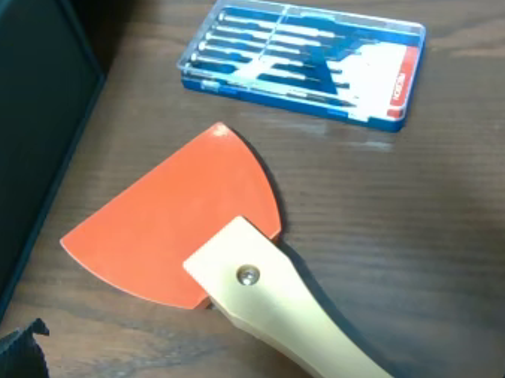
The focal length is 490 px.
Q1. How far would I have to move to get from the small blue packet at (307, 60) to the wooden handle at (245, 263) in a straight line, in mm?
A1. 130

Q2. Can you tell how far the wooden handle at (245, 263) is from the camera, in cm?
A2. 20.4

